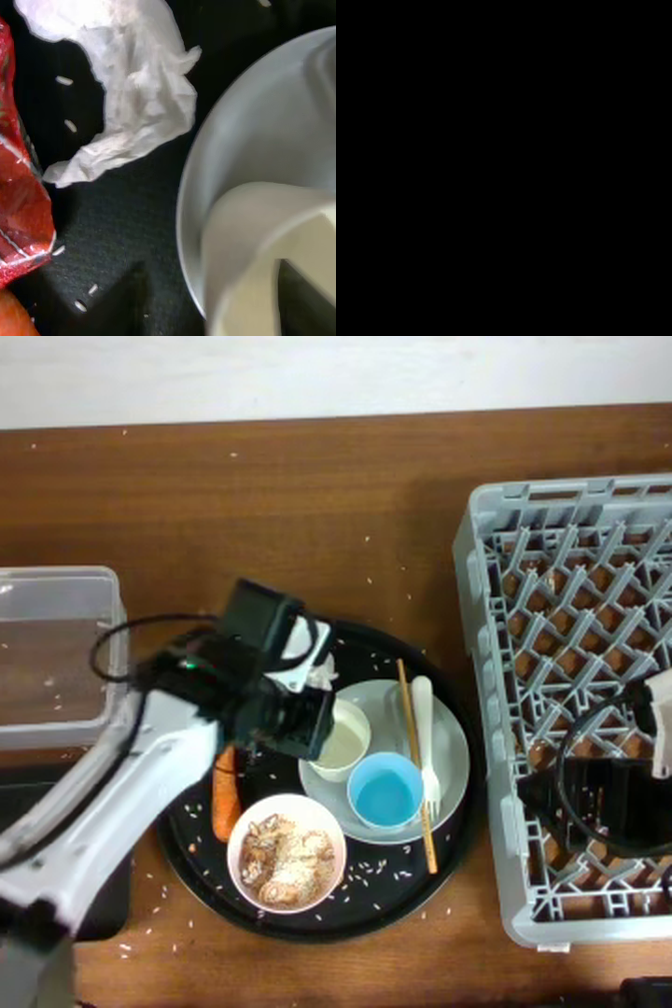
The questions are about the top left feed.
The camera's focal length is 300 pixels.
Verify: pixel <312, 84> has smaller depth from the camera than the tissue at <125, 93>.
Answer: no
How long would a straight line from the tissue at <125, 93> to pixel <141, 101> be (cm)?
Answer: 0.7 cm
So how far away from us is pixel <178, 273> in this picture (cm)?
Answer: 16.3 cm
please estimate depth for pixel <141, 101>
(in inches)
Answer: 4.9 in
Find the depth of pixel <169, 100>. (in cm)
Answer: 12.9 cm
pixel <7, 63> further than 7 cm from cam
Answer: yes
